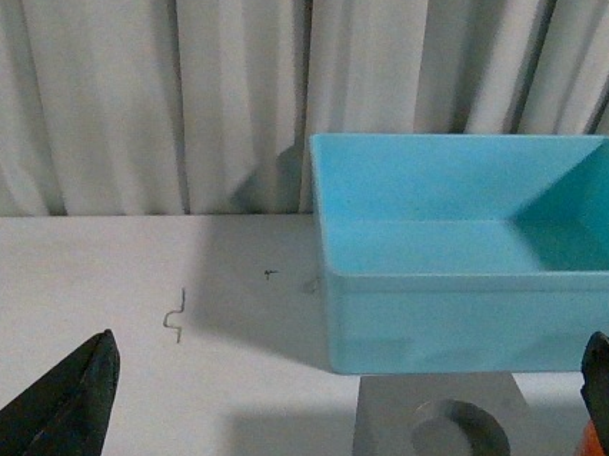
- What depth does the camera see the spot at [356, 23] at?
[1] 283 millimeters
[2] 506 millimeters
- [2] 506 millimeters
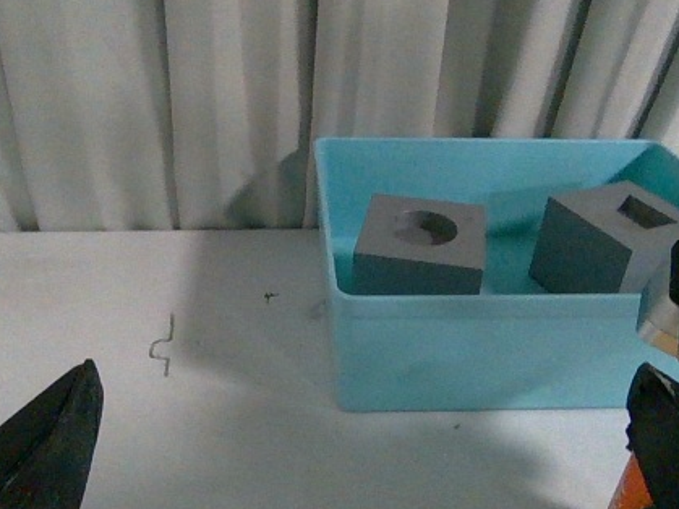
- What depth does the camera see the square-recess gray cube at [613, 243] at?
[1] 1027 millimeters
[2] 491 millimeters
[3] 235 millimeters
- [2] 491 millimeters
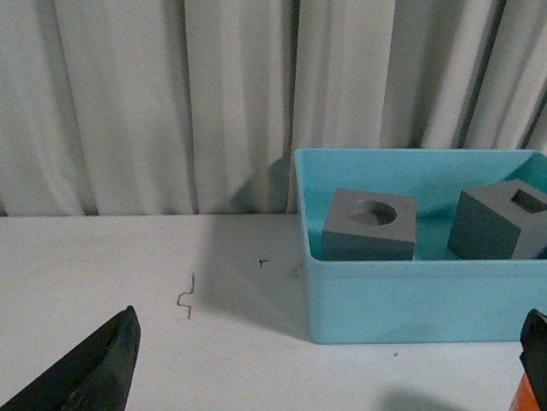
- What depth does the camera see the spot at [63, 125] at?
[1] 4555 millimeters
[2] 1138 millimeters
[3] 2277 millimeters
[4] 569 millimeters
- [4] 569 millimeters
